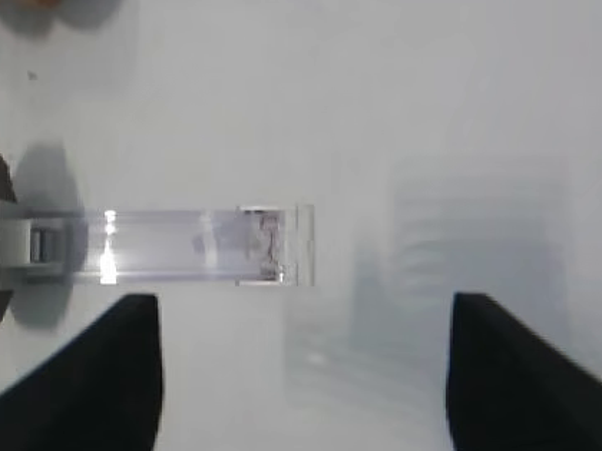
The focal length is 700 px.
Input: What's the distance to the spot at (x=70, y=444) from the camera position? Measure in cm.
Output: 8.1
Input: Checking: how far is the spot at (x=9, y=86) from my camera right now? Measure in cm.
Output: 34.5
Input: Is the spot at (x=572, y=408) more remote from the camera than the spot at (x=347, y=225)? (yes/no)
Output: no
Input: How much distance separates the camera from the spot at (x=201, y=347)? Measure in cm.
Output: 33.6
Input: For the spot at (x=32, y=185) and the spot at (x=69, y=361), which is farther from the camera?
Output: spot at (x=32, y=185)
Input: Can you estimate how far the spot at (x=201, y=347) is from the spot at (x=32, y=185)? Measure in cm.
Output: 11.3
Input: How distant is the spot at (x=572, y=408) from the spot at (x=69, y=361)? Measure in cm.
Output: 6.3
